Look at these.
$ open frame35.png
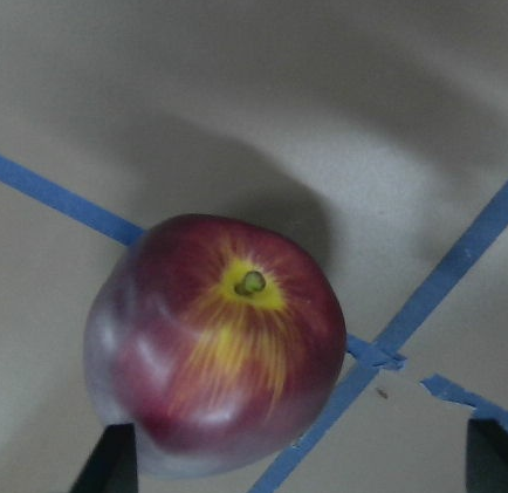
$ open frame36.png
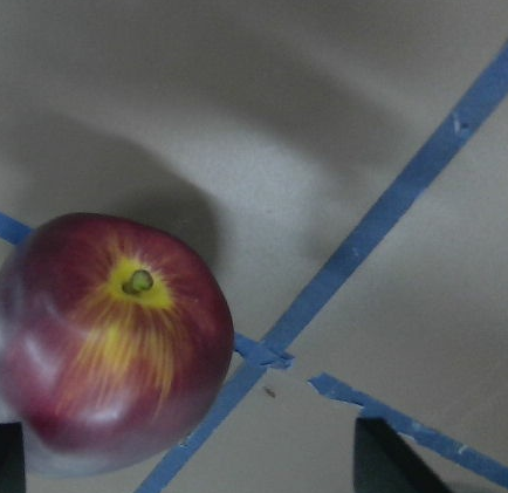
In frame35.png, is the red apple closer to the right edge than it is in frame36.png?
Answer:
yes
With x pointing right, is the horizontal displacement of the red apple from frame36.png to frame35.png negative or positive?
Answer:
positive
